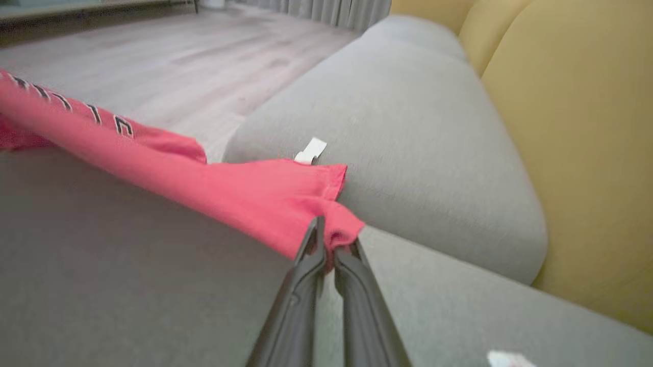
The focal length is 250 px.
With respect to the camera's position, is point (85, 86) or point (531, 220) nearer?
point (531, 220)

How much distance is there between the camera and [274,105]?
47.5 centimetres

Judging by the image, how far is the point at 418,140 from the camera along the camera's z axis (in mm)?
438

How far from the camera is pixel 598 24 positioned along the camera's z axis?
47.6 centimetres

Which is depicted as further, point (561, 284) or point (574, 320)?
point (561, 284)

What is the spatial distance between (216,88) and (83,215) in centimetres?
127.1

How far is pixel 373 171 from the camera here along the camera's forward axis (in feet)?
1.253

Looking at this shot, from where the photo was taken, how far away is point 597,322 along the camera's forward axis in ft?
0.806

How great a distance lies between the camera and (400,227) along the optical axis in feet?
1.230

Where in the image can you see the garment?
(244,193)

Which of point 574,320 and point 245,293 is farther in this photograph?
point 574,320

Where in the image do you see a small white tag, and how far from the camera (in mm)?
(310, 150), 394 mm

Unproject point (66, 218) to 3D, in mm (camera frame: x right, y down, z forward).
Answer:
(-211, 12, 196)

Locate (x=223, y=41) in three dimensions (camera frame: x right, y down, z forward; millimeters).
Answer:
(-763, -1204, 1826)

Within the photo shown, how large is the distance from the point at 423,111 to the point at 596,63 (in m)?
0.322

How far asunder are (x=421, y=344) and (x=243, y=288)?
0.441 ft

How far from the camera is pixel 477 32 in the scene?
4.423ft

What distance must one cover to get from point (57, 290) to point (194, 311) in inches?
3.55

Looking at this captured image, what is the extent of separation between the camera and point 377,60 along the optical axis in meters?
0.747
